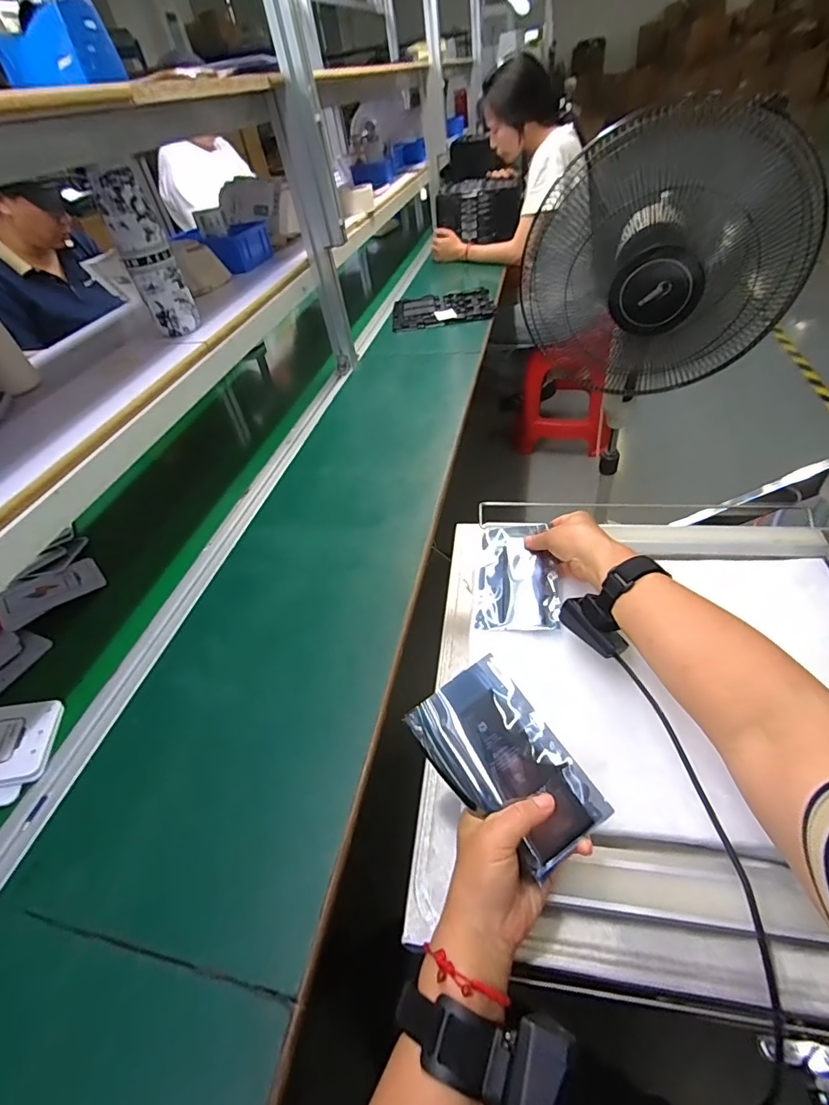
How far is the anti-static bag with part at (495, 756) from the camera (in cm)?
37.1
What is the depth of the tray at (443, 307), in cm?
130.8
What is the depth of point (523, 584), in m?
0.565
